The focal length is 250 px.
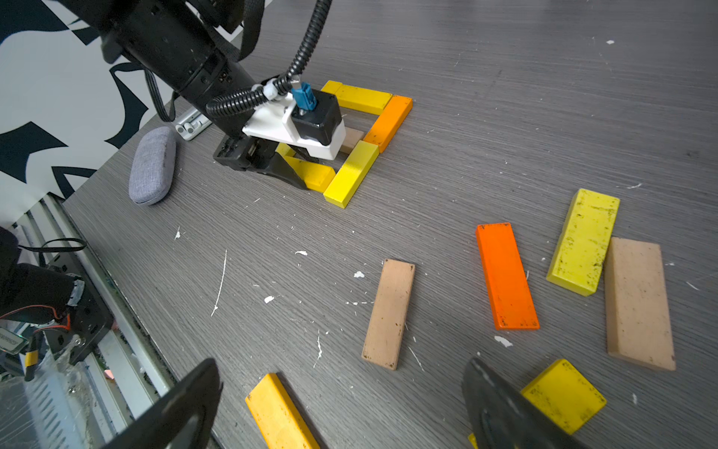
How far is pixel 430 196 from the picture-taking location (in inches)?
11.22

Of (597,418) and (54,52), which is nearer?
(597,418)

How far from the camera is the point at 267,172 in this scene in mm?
278

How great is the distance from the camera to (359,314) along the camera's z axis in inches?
9.94

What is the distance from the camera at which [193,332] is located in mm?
298

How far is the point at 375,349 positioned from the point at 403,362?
0.090 feet

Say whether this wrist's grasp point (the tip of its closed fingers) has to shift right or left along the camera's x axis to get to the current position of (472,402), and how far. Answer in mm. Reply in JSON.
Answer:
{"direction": "right", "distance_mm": 44}

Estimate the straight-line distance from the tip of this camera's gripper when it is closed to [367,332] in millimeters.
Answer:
156

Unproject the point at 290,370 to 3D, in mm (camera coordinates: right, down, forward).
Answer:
(-56, 133, 248)

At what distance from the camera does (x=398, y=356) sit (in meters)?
0.217

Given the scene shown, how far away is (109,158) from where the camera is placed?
60.0 cm

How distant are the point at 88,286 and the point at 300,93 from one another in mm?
417

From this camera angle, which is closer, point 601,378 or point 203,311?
point 601,378

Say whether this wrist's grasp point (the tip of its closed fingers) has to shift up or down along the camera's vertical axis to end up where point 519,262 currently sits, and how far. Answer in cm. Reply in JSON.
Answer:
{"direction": "up", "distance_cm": 2.1}

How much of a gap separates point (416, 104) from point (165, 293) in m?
0.421

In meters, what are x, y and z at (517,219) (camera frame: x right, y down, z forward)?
(0.169, -0.006, 0.249)

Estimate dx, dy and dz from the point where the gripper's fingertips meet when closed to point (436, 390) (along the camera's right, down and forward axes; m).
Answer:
(0.073, 0.076, 0.112)

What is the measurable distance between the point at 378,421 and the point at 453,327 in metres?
0.097

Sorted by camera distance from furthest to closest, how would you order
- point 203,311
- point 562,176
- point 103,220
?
point 103,220 > point 203,311 > point 562,176

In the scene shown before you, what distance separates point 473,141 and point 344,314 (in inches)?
9.46

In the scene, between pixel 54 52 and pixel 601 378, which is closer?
pixel 601 378

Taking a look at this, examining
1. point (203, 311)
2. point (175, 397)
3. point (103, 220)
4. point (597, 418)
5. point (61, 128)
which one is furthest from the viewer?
point (61, 128)

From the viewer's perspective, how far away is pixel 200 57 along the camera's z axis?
206 millimetres

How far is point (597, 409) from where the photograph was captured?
6.59 inches

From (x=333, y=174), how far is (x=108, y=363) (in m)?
0.353

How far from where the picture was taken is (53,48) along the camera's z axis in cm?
47.3

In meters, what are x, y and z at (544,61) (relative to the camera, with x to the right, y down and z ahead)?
(0.257, -0.200, 0.325)
